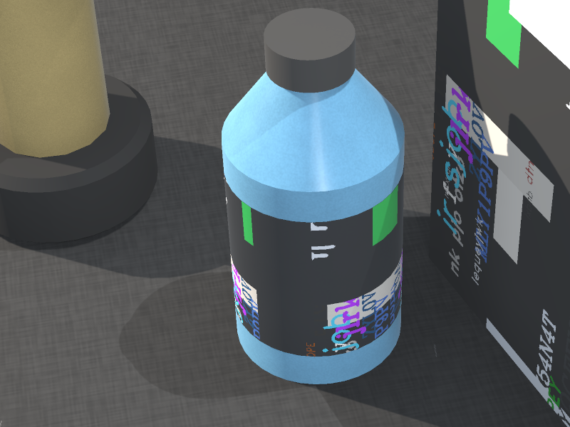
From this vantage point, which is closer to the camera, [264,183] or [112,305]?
[264,183]

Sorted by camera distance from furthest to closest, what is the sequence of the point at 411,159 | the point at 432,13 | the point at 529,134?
1. the point at 432,13
2. the point at 411,159
3. the point at 529,134

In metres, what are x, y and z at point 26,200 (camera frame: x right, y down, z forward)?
(-0.104, -0.005, 0.601)

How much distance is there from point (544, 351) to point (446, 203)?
72 mm

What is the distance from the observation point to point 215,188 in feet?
2.112

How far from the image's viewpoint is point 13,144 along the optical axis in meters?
0.608

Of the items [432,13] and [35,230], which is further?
[432,13]

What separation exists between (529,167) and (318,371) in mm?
113

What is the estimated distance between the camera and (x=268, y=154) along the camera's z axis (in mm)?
498

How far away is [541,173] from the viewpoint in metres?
0.494

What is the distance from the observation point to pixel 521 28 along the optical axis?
1.561 ft

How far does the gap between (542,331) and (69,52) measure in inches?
8.23

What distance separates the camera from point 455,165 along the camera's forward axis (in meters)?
0.554

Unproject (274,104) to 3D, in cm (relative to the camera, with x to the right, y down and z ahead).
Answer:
(-0.3, -3.6, 49.6)

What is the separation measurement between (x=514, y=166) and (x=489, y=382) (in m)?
0.090

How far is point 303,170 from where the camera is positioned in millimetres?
495

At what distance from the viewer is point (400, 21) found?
733 mm
